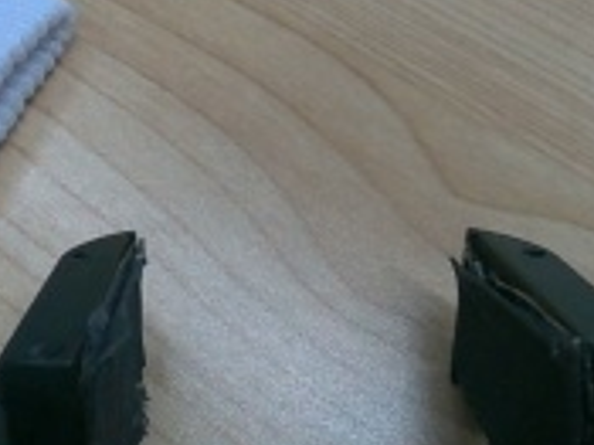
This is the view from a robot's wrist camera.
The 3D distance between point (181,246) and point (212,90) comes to 32 millimetres.
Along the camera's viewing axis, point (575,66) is 140 millimetres out.
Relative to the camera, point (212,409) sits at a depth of 107 millimetres.
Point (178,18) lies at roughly 141 millimetres from the camera.
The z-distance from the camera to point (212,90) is 134 millimetres.
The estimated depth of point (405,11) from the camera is 144 millimetres.
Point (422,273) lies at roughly 119 millimetres from the camera.
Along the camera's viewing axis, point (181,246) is 119 millimetres out.
